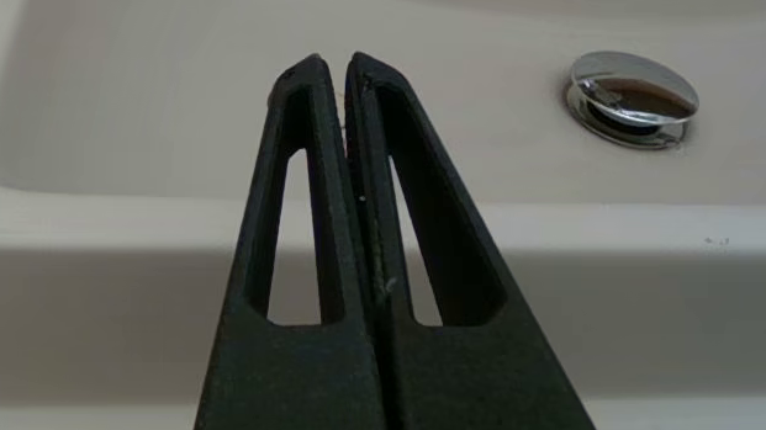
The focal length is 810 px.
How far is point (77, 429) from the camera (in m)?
0.20
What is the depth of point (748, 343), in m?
0.19
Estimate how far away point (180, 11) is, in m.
0.40
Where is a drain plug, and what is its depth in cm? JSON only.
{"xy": [629, 97], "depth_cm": 43.0}
